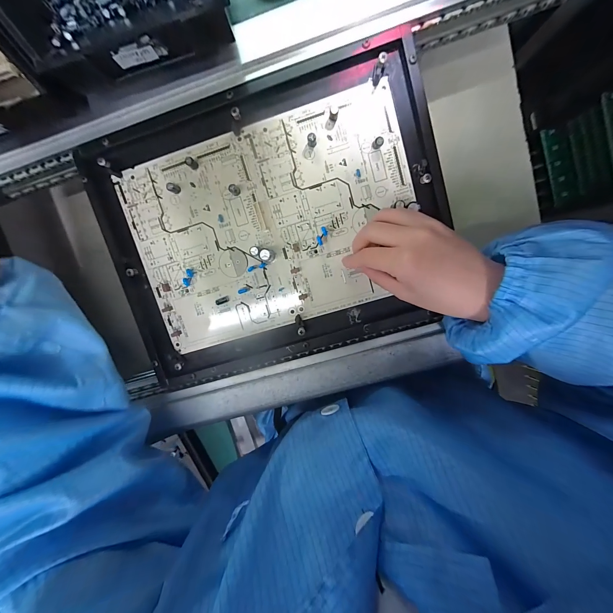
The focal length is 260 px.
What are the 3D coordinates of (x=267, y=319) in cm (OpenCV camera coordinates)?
(-4.2, 1.4, 28.4)

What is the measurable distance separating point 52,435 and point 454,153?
1.681ft

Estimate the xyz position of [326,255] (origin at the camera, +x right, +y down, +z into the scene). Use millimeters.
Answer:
(21, -52, 271)

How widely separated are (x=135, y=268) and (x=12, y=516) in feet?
0.691

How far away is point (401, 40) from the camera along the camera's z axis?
232 millimetres

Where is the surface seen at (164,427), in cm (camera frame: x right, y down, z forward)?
(-15.9, 13.5, 29.5)

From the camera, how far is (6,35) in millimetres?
176

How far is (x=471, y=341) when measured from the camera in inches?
8.11

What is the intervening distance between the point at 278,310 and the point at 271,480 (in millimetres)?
155

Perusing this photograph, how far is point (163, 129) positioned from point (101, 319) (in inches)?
11.24

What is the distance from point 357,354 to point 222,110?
273 millimetres

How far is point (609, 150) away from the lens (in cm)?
38.9

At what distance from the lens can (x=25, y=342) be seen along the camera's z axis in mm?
171

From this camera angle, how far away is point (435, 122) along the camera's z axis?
35.0 centimetres

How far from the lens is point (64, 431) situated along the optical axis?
19.5cm

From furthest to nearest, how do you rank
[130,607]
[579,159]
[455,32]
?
[579,159] > [455,32] > [130,607]

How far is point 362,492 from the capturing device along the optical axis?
21.5cm

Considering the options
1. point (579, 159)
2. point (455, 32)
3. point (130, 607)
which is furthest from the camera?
point (579, 159)

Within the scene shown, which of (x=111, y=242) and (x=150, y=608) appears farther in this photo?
(x=111, y=242)

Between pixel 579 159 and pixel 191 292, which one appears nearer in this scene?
pixel 191 292

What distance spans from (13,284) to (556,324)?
35.6 centimetres

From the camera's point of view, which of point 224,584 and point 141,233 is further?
point 141,233

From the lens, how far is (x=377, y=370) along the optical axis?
0.272 meters
